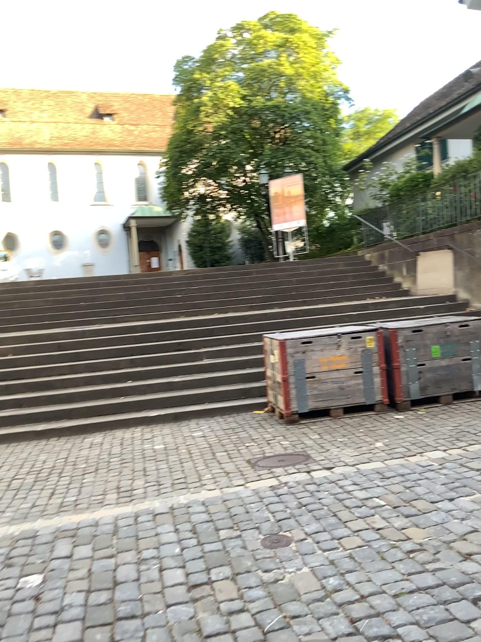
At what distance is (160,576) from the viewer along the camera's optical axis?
281 cm

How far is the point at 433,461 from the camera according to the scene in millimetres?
4207

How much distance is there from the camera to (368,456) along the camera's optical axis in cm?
451

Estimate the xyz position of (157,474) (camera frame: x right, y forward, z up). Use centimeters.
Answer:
(-70, 458, -138)

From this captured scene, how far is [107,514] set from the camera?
381 cm

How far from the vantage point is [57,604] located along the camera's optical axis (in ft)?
8.59

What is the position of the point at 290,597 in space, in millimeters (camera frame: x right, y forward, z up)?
(241, 2506, -1330)

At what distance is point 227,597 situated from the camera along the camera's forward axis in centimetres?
256

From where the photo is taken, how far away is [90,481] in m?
4.54

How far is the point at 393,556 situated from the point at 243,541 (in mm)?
868

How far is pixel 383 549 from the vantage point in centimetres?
287

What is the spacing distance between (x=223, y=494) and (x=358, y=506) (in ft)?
3.39

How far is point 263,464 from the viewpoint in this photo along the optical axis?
15.1 feet

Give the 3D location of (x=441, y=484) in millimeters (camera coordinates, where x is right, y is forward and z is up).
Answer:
(1411, 3732, -1190)
